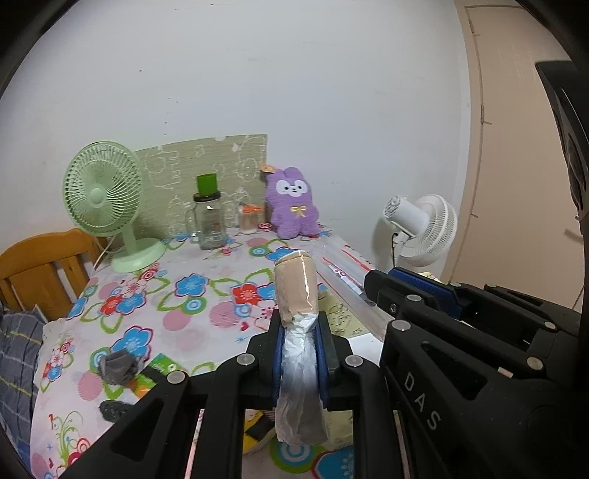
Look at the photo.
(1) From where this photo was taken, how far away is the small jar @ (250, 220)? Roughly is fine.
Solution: 62 cm.
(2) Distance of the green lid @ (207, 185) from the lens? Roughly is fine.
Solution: 49 cm.
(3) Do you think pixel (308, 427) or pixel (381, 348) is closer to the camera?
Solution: Pixel (308, 427) is the nearer one.
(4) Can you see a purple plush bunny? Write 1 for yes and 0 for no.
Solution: 1
